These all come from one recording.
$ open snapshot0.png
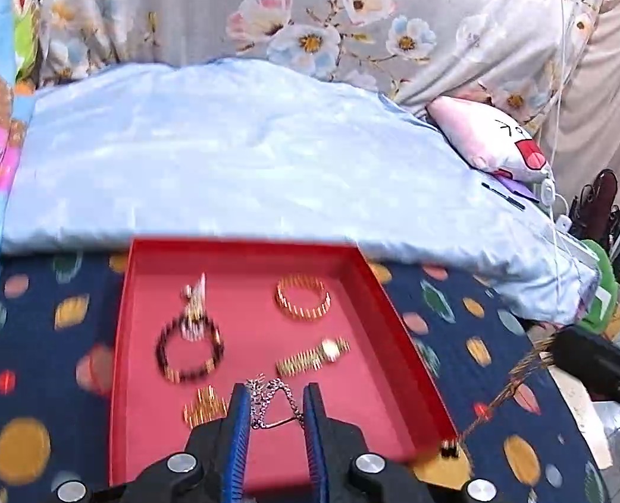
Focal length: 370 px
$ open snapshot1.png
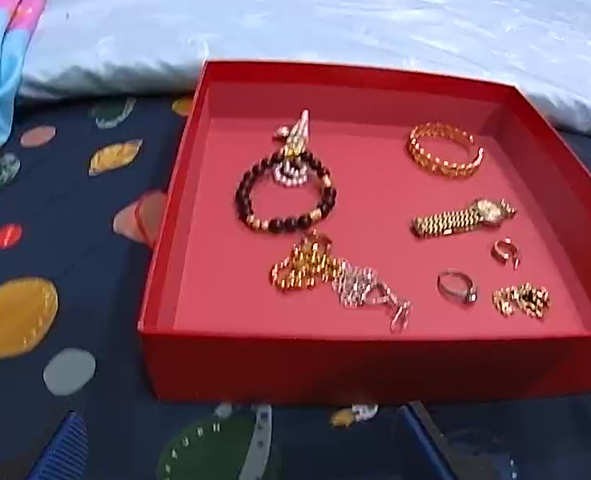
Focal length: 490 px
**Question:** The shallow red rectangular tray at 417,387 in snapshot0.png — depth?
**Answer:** Around 28.5 centimetres.

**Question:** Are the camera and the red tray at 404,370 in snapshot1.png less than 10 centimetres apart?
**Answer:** No.

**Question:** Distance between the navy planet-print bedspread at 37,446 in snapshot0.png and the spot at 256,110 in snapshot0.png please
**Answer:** roughly 76.6 centimetres

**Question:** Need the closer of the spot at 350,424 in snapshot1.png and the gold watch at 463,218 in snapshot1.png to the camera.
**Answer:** Pretty sure it's the spot at 350,424 in snapshot1.png.

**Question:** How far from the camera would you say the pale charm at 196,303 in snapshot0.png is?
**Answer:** The depth is 32.4 centimetres.

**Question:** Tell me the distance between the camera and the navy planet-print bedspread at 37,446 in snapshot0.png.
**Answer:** Close to 18.0 centimetres.

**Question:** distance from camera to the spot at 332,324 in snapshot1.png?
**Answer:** I'd say 22.7 centimetres.

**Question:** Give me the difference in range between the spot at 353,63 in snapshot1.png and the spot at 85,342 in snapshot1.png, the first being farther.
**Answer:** by 16.8 centimetres

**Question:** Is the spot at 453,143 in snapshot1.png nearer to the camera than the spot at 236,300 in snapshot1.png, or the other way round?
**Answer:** The spot at 236,300 in snapshot1.png is closer to the camera.

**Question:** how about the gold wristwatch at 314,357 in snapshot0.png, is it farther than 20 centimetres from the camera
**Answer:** Yes.

